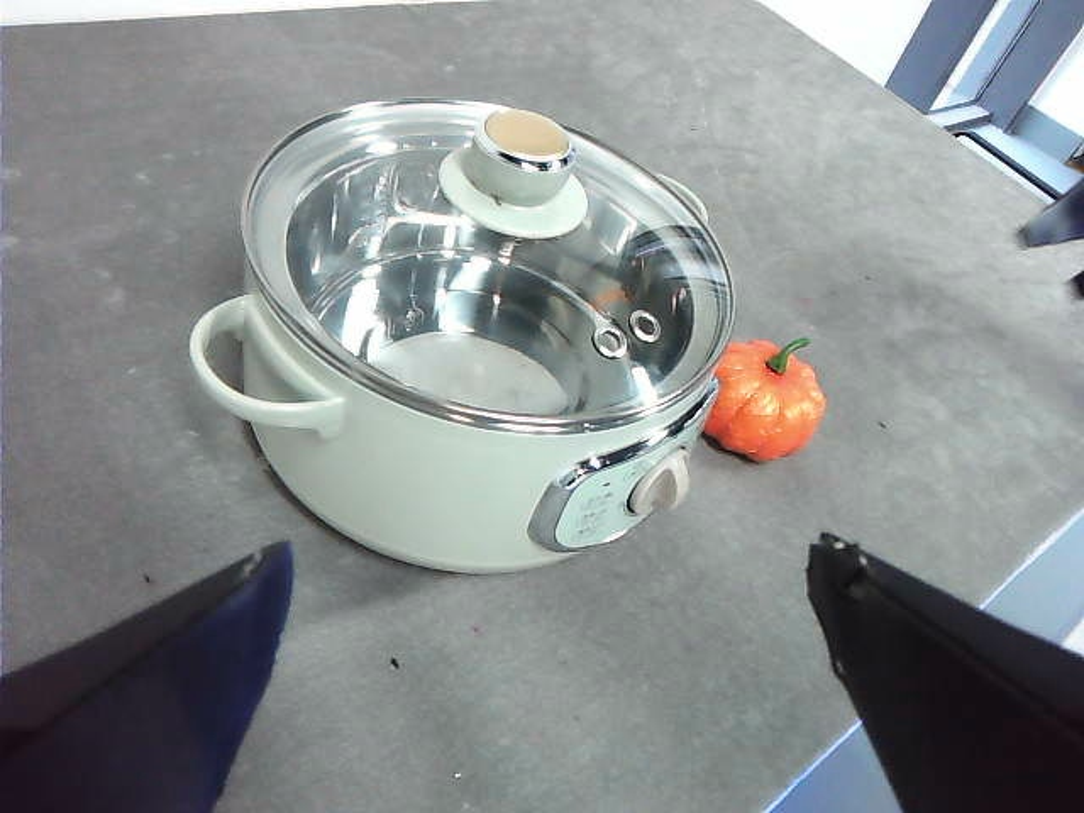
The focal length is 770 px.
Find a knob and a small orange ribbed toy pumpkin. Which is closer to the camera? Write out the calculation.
Knob: pixel (664, 486), depth ≈ 36.9 cm
Small orange ribbed toy pumpkin: pixel (766, 415), depth ≈ 48.9 cm
Depths: 36.9 < 48.9
Answer: knob
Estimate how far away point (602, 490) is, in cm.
34.8
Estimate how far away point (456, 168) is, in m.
0.356
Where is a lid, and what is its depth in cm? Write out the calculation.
Position in the image: (510, 212)
Endpoints: (242, 212), (731, 317)
Size in the image = √((731 − 242)² + (317 − 212)²) = 500 px
Physical size ≈ 24.2 cm
Distance from the camera = focal length × physical size ÷ size in the image = 770 × 24.2 ÷ 500 = 37.3 cm
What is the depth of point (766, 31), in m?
1.054
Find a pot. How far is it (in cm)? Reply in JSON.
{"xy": [483, 317], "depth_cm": 50.9}
